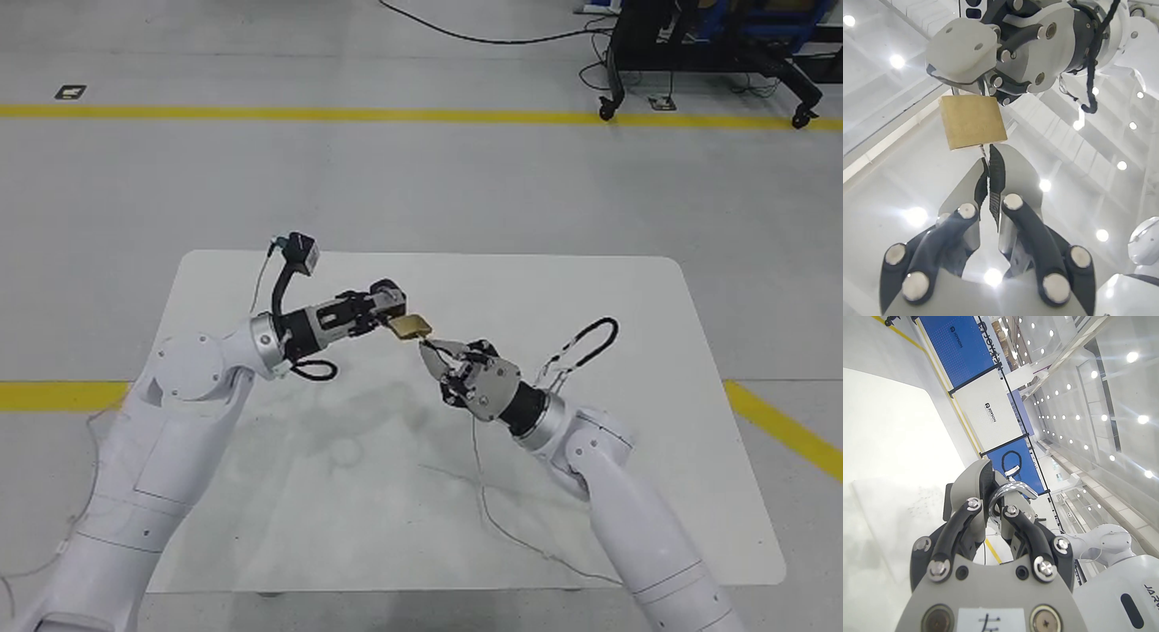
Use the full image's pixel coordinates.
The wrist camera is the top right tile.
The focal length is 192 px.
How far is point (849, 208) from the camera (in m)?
2.575
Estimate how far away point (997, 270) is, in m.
2.755
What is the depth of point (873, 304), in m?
2.244
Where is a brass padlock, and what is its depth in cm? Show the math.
Location: (971, 121)
Edge pixels: (968, 94), (977, 145)
Size in the image = √((977 - 968)² + (145 - 94)²) = 52 px
Real size ≈ 3.8 cm
Depth = focal length · real size / size in the image = 192 · 3.8 / 52 = 14.0 cm
